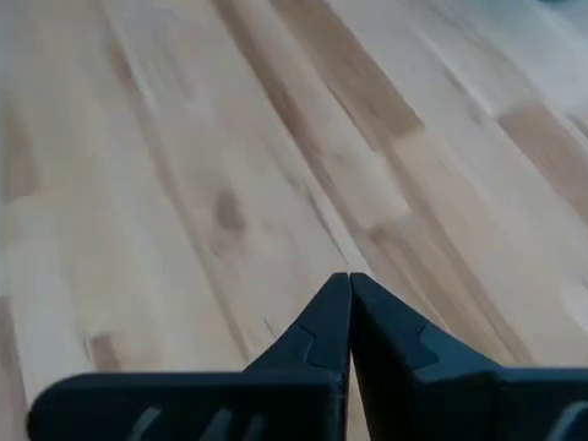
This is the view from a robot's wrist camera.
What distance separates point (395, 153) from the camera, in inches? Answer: Depth: 10.7 in.
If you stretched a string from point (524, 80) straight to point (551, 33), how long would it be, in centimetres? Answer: Roughly 5.3 cm.
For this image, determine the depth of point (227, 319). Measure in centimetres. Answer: 24.4 cm from the camera.
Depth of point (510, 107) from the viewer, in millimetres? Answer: The camera is 274 mm from point (510, 107).
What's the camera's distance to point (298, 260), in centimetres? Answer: It's about 25.2 cm away.
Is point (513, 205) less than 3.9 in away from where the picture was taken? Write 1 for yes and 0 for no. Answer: 0
